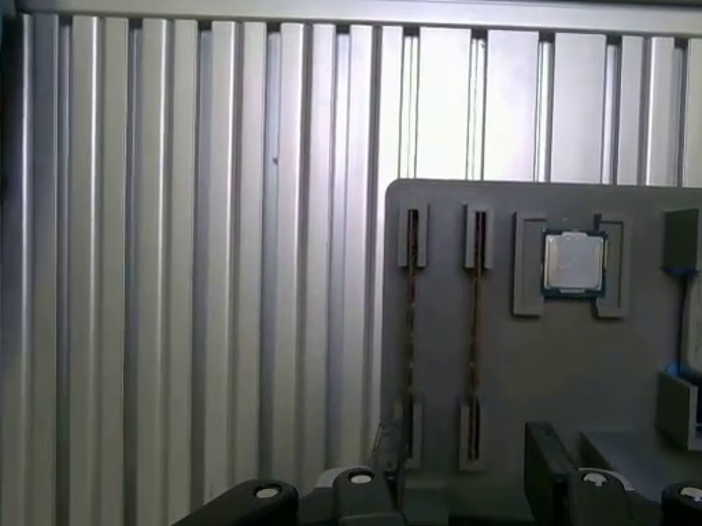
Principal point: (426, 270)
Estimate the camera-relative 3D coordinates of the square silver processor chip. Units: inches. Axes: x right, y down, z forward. 3.2, -0.3, 11.7
